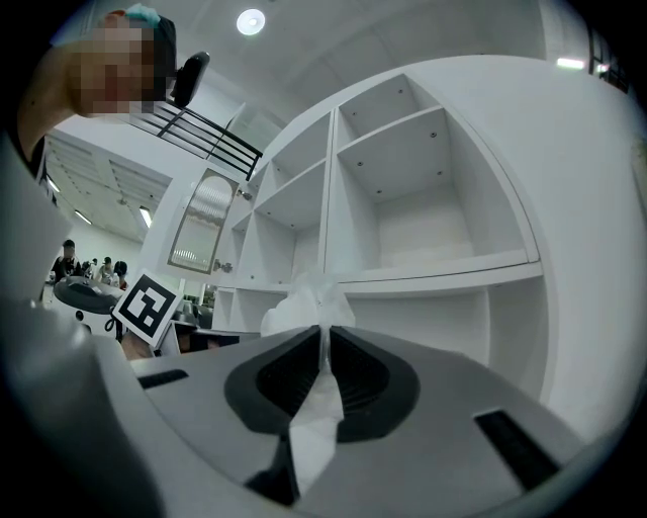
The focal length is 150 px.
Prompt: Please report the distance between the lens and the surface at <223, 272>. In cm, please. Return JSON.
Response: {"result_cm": 73.8}

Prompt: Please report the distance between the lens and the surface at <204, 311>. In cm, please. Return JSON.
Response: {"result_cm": 97.9}

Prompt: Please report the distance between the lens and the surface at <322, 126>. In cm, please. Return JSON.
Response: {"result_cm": 53.4}

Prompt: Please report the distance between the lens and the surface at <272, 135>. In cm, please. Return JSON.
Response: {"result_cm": 301.0}

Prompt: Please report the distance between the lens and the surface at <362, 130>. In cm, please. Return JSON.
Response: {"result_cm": 51.2}

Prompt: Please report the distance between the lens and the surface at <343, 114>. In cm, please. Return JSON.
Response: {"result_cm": 45.1}

